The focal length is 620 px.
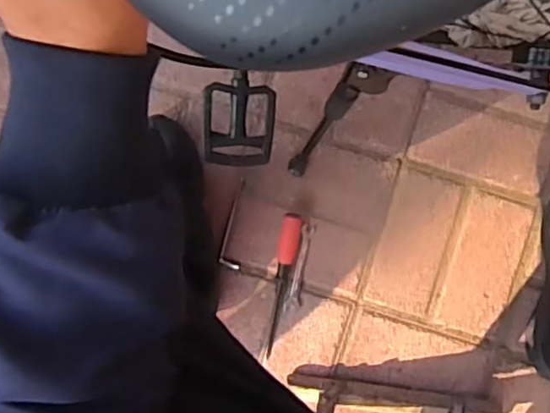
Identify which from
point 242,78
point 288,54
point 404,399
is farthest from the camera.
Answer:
point 404,399

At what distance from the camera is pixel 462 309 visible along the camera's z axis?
2.719 feet

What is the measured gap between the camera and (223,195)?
2.751ft

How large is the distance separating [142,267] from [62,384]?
56mm

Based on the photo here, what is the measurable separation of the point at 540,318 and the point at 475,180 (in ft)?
0.650

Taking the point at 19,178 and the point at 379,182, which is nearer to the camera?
the point at 19,178

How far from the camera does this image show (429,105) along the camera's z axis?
82.3cm

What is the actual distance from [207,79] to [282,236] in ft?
0.785

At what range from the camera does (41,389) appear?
247 millimetres

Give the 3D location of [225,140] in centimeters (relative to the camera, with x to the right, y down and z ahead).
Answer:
(-5.8, -7.6, 71.4)

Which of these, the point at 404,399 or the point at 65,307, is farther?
the point at 404,399

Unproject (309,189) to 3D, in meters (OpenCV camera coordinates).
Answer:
(0.047, -0.023, 0.833)

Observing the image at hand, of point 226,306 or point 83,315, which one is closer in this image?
point 83,315

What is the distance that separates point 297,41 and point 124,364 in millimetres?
194

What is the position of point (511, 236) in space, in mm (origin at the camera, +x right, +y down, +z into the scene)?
(320, 41, 826)

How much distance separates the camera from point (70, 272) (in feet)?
0.792

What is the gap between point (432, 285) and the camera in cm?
83.2

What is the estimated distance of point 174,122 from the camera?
2.646 ft

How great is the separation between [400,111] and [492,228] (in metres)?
0.202

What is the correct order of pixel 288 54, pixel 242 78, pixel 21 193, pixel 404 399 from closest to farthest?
pixel 288 54 → pixel 21 193 → pixel 242 78 → pixel 404 399

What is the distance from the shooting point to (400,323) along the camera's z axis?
0.833 meters

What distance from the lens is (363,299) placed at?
0.835 m

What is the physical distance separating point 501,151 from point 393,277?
0.734 feet
